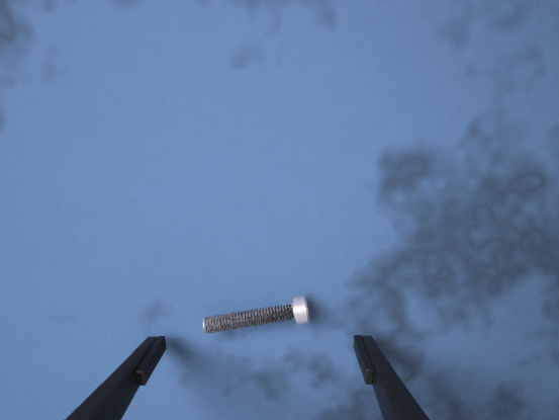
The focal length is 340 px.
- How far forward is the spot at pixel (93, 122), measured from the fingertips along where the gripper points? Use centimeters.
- 0.5 centimeters
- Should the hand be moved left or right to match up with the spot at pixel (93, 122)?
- left
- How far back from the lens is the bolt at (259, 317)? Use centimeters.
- 11.6 centimeters
